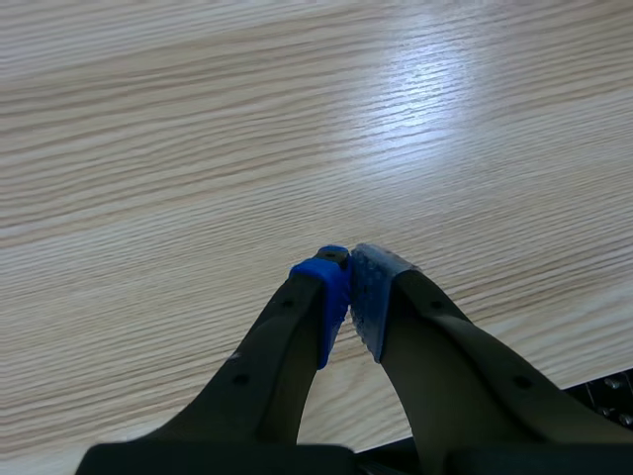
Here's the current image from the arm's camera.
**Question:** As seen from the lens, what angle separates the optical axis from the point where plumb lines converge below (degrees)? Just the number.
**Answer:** 10

